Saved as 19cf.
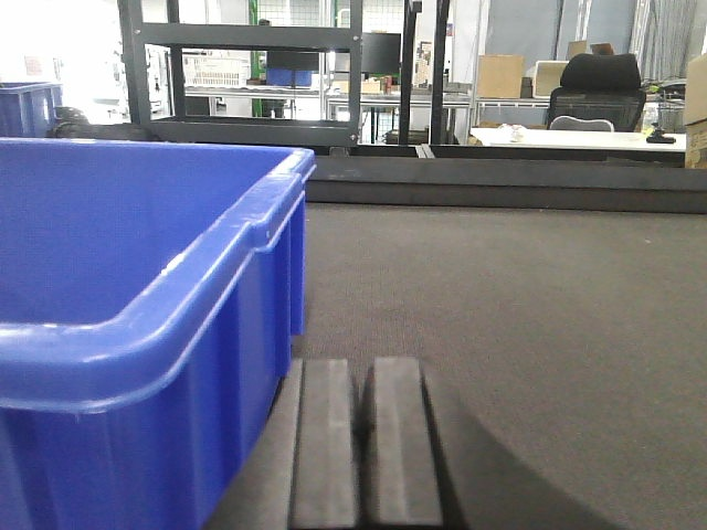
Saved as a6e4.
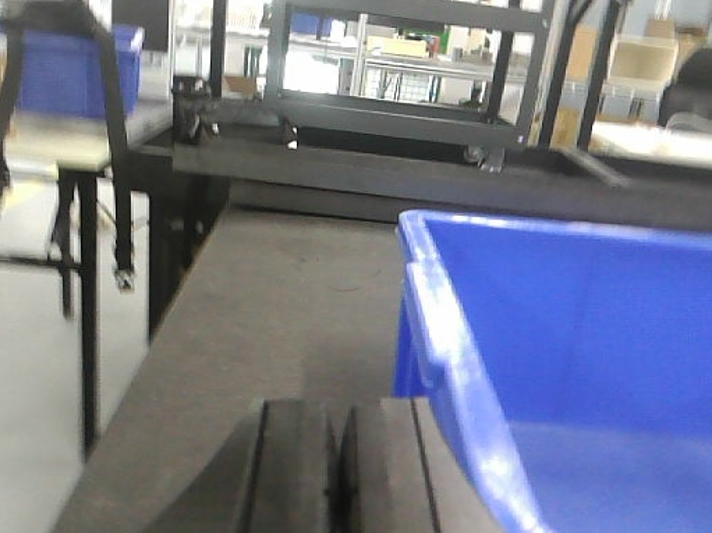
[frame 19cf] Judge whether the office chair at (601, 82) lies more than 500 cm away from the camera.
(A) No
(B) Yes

(A) No

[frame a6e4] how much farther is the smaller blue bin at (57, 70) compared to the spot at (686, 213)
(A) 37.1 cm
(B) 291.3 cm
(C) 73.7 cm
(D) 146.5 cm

(A) 37.1 cm

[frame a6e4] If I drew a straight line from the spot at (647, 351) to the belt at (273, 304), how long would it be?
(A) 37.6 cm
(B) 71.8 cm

(A) 37.6 cm

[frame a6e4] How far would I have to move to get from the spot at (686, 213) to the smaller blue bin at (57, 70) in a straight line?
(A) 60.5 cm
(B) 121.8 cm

(B) 121.8 cm

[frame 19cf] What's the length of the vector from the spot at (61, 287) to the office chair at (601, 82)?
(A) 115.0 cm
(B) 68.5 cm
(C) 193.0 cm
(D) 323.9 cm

(D) 323.9 cm

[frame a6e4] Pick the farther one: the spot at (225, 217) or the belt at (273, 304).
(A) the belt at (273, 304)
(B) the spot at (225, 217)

(B) the spot at (225, 217)

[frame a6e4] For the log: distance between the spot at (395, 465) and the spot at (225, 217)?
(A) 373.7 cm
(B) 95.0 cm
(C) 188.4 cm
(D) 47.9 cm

(B) 95.0 cm

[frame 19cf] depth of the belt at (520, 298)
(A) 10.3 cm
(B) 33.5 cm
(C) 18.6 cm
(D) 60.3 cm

(D) 60.3 cm

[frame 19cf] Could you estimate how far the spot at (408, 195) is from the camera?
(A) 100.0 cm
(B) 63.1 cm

(A) 100.0 cm

